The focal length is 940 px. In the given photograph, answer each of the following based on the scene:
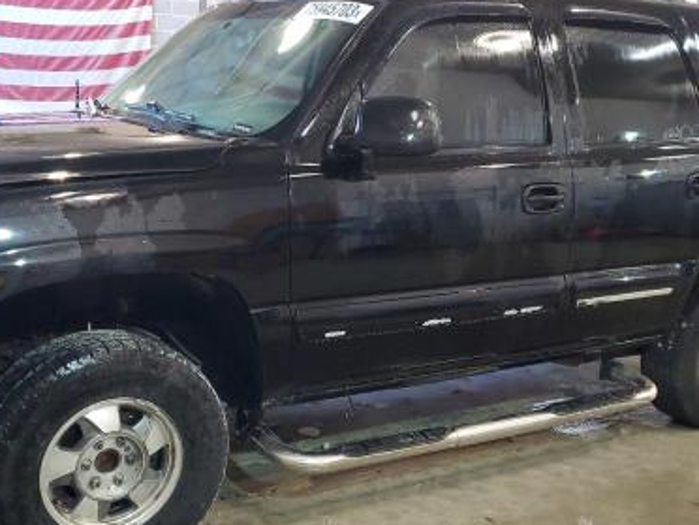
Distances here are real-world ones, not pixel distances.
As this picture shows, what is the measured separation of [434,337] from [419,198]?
526mm

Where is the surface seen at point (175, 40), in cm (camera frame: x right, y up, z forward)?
(-74, 94, 404)

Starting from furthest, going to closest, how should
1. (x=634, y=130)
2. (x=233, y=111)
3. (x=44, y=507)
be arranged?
(x=634, y=130) → (x=233, y=111) → (x=44, y=507)

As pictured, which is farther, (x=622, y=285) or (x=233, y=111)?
(x=622, y=285)

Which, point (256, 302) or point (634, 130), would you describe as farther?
point (634, 130)

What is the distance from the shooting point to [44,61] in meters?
8.32

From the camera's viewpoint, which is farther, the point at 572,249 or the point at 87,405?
the point at 572,249

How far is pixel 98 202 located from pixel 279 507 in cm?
144

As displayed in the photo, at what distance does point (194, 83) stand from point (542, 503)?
82.8 inches

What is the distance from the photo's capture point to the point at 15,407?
8.65 ft

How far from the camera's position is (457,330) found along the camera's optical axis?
11.4 ft

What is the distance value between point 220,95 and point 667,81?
1927 mm

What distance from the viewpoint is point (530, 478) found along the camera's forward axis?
3.90 metres

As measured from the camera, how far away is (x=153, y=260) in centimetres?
274

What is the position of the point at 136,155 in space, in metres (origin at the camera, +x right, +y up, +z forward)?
(-0.63, 0.32, 2.79)

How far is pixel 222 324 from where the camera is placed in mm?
3064

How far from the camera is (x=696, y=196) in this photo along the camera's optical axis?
4.07m

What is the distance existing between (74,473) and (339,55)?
160 cm

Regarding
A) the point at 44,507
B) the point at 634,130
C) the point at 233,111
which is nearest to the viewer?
the point at 44,507

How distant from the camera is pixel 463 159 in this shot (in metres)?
3.39

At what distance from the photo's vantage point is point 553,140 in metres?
3.64

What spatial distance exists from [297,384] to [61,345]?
0.83 m

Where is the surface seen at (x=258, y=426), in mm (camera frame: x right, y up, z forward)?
(-320, -574, 3275)
